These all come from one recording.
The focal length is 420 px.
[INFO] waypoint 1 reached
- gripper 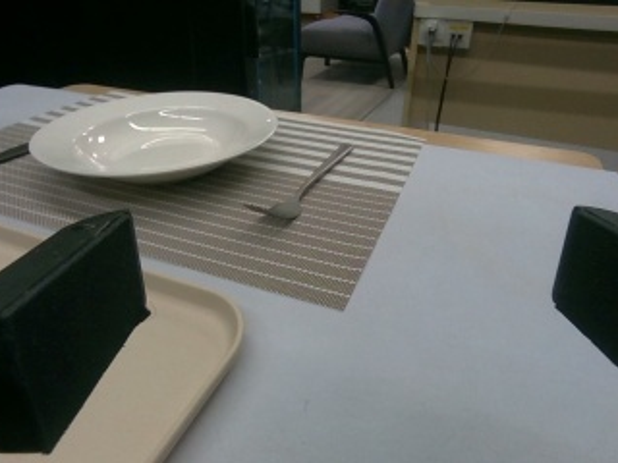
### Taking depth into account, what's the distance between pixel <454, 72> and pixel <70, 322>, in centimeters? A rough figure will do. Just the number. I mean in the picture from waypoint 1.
157

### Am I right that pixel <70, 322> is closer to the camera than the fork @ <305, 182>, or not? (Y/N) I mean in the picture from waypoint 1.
Y.

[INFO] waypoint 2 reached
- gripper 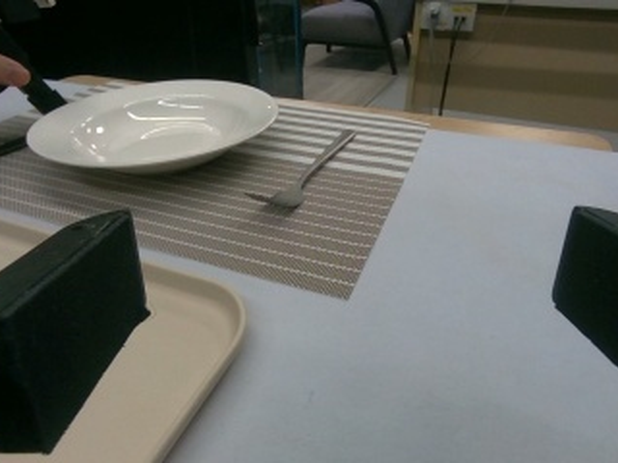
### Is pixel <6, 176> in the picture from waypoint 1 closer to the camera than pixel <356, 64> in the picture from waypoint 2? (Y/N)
Y.

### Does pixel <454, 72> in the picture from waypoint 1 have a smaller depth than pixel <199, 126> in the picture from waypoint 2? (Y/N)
N.

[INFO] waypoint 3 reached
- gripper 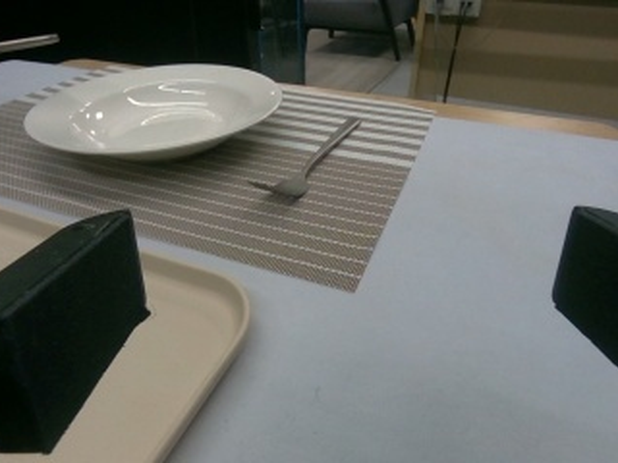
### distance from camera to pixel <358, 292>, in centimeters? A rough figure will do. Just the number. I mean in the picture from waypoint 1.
25

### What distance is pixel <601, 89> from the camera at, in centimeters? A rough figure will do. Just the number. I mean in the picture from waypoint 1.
130

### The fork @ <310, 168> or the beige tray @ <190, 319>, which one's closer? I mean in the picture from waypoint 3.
beige tray

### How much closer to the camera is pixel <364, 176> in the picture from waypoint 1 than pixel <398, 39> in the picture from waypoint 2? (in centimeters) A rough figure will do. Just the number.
316

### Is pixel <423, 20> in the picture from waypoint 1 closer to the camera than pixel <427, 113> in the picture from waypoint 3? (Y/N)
N.

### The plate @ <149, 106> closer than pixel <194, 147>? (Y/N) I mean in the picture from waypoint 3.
N.

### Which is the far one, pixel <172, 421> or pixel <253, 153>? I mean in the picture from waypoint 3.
pixel <253, 153>

